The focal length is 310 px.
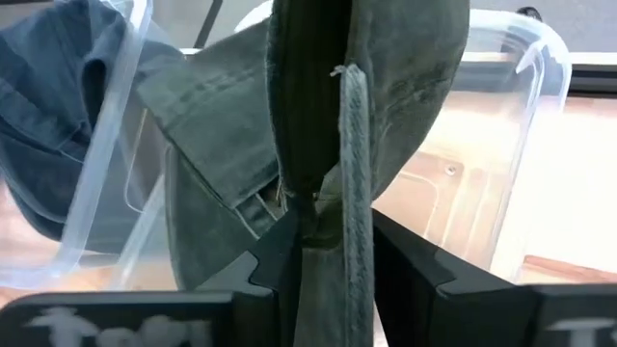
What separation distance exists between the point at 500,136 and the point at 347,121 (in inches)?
10.00

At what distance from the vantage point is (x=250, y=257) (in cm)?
7.0

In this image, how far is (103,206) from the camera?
0.744 ft

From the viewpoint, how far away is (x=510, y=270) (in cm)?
11.9

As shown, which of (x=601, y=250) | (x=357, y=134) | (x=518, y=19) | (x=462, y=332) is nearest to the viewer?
(x=462, y=332)

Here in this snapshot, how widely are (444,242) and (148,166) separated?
0.267 metres

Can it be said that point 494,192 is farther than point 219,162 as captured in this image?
Yes

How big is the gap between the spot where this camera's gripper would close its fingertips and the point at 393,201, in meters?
0.190

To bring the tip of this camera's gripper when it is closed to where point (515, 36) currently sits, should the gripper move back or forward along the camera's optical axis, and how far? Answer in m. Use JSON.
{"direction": "forward", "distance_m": 0.037}

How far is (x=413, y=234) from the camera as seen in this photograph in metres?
0.084

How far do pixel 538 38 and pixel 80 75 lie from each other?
28.7 centimetres

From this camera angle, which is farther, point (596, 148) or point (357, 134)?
point (596, 148)

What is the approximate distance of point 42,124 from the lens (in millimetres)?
304

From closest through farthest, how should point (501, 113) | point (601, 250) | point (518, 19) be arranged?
point (518, 19) < point (601, 250) < point (501, 113)

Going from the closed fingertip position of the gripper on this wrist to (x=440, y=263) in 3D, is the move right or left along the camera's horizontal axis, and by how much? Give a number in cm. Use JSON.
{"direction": "right", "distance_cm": 1.8}

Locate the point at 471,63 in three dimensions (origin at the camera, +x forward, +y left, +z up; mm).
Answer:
(275, -145, 96)

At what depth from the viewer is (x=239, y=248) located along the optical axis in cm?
15.0

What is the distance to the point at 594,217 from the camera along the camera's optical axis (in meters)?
0.232

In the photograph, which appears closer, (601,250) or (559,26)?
(601,250)

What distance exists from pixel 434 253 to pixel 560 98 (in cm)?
10.8

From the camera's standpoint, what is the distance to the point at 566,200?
0.242 meters

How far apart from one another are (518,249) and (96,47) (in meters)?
0.285

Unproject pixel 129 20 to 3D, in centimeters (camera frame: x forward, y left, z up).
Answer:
(25.4, 14.5, 12.3)

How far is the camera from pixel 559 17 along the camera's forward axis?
0.283m

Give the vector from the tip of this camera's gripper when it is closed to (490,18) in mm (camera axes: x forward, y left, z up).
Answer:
(42, -78, 93)

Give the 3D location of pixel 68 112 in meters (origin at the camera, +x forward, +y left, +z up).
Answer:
(0.316, 0.242, 0.061)

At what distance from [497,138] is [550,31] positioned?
5.82 inches
